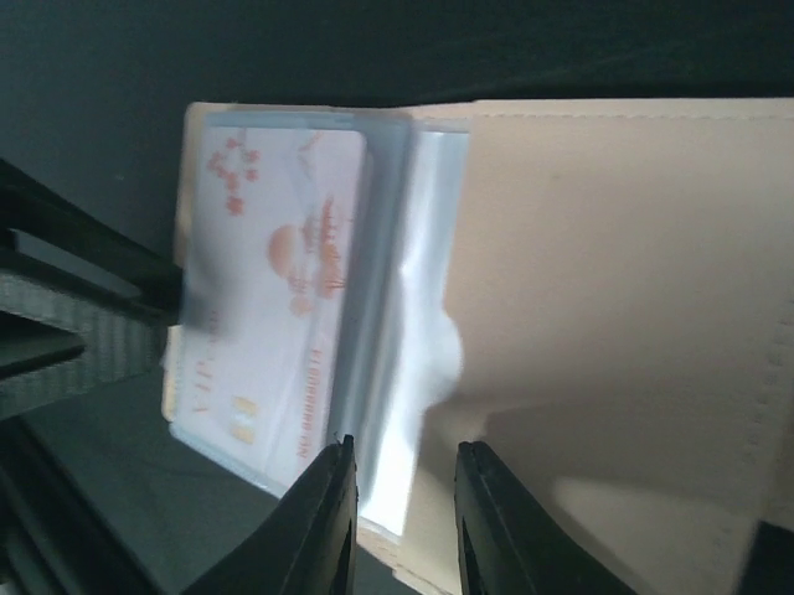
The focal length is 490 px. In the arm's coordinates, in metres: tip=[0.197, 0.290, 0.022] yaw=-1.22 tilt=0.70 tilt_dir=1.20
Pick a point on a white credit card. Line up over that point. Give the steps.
White credit card: at (279, 189)
Going straight down, the gripper lands at: (439, 449)
Gap right in the image ≈ -0.036 m
Gap up in the image ≈ 0.059 m
Image right, in the arm's axes = (cos(yaw), sin(yaw)) = (cos(-1.22), sin(-1.22)) = (0.344, -0.939)
Image up, in the arm's axes = (-sin(yaw), cos(yaw)) = (0.939, 0.344)
Move = gap right × image right + gap up × image up = -0.036 × (0.344, -0.939) + 0.059 × (0.939, 0.344) = (0.043, 0.054) m
New position = tip + move = (0.197, 0.290) + (0.043, 0.054) = (0.240, 0.344) m
Length of the move = √(0.043² + 0.054²) = 0.069 m
Already lined up (within 0.02 m)? 0.069 ≥ 0.02, so no
